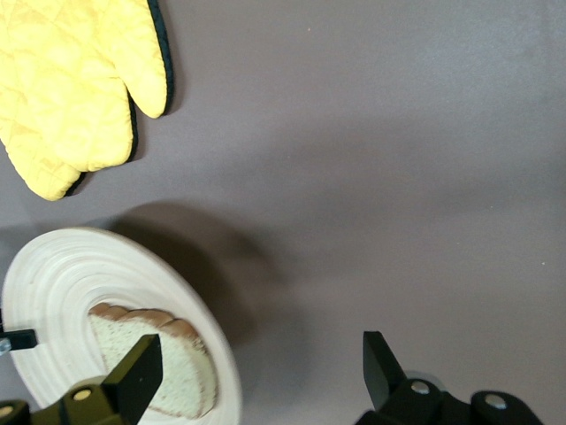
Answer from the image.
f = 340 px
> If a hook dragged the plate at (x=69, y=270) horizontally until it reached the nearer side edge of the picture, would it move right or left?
left
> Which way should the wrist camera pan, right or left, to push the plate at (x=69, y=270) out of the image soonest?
right
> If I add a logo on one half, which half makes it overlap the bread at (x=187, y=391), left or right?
left
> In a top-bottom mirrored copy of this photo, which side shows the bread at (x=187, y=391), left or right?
left
